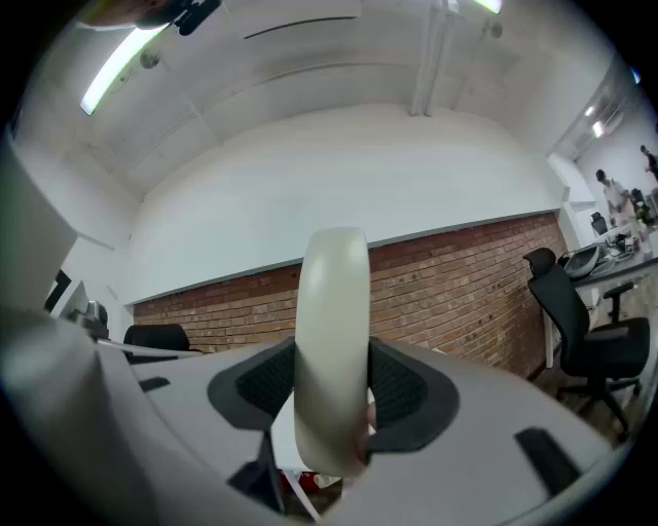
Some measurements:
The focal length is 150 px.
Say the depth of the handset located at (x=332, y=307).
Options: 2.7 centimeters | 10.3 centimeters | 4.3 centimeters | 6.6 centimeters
10.3 centimeters
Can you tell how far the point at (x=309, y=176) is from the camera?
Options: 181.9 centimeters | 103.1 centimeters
103.1 centimeters
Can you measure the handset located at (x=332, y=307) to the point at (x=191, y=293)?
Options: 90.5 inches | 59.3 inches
59.3 inches
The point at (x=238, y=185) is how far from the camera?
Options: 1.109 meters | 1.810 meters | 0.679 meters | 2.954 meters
1.109 meters
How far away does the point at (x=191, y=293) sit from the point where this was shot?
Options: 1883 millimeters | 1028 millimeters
1028 millimeters
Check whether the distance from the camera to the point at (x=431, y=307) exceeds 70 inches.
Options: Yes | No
No
